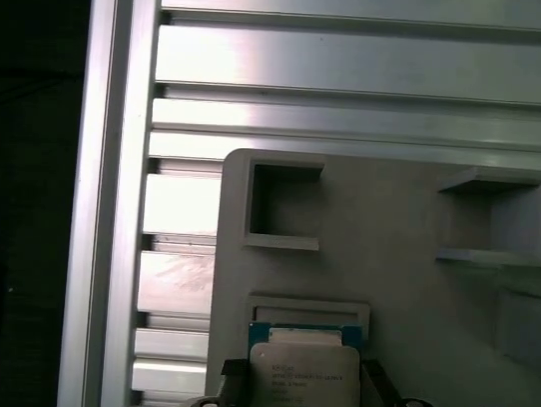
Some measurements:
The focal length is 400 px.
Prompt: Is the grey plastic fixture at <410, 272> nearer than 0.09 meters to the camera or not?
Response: no

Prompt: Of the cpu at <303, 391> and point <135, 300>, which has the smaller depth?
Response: the cpu at <303, 391>

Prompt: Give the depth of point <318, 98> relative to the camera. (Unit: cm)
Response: around 21.0 centimeters

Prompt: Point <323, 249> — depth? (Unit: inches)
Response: around 7.7 inches

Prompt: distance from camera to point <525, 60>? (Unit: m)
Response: around 0.206 meters

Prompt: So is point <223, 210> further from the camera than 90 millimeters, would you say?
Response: yes

